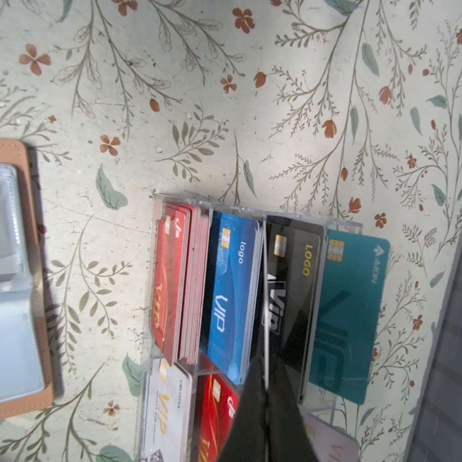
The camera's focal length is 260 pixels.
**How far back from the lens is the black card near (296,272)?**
140 millimetres or so.

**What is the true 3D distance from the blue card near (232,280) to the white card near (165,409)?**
approx 100 millimetres

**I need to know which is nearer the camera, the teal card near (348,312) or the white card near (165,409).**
It looks like the teal card is nearer.

